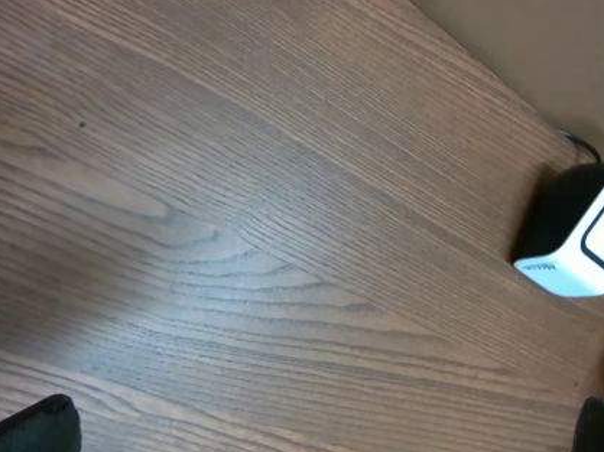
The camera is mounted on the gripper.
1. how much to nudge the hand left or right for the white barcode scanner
right by 25 cm
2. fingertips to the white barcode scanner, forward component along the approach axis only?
32 cm
